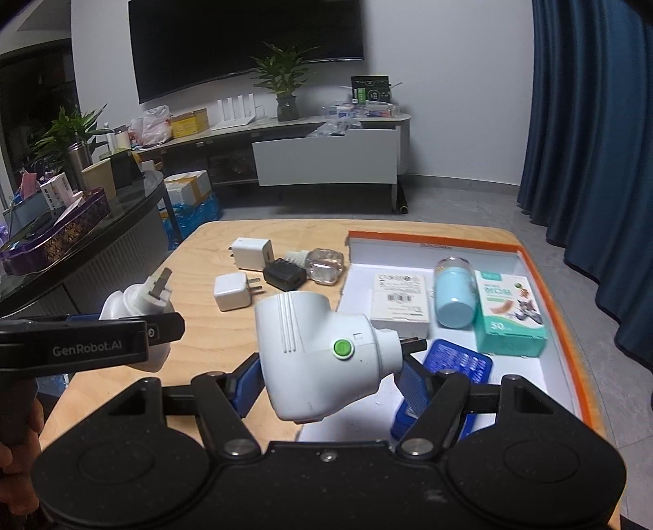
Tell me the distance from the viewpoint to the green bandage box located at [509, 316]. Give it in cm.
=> 25 cm.
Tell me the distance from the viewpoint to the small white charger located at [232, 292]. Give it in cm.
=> 33 cm.
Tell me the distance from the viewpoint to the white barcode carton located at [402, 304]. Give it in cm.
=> 29 cm.
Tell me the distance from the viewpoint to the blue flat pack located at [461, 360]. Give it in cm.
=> 22 cm.
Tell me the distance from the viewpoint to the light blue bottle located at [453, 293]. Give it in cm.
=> 27 cm.
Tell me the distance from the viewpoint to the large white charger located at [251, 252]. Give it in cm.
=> 38 cm.
